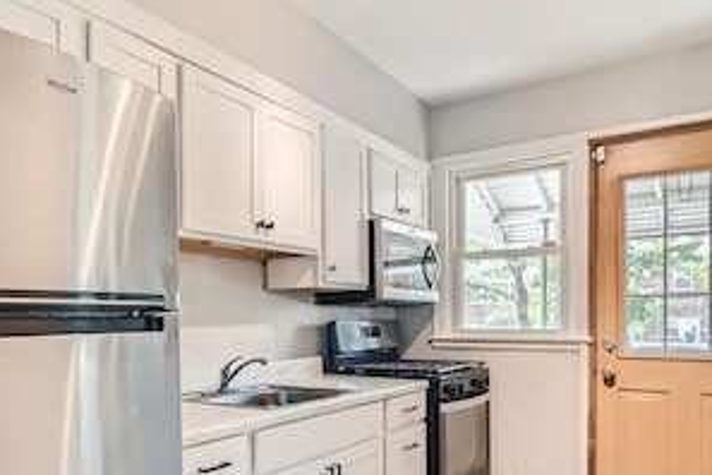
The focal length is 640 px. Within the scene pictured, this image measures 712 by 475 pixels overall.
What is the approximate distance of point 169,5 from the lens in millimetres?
2203

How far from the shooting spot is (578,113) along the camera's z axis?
377 cm

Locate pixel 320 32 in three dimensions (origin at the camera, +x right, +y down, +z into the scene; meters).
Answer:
(-0.20, -0.93, 3.14)

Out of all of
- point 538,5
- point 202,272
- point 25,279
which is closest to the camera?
point 25,279

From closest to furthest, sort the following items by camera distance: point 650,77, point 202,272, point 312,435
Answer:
point 312,435, point 202,272, point 650,77

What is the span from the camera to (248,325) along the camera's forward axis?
2.81 metres

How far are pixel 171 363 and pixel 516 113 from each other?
3.01m

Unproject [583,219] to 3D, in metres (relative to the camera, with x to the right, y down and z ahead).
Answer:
(1.17, -0.07, 3.67)

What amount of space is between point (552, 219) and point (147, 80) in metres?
2.50

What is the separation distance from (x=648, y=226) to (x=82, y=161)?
10.0 ft

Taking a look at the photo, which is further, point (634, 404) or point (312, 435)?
point (634, 404)

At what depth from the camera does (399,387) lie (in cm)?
285

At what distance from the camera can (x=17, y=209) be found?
109 centimetres

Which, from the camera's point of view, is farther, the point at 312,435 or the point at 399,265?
the point at 399,265

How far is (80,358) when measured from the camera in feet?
3.81

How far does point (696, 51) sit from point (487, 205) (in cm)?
120

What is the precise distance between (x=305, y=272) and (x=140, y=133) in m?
1.56

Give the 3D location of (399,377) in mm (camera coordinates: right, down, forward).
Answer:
(190, 692, 3109)

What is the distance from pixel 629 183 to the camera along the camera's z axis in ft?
11.9

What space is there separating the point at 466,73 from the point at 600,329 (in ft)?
5.07

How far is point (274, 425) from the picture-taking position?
1.97 m

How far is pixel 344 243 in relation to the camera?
3.07 metres
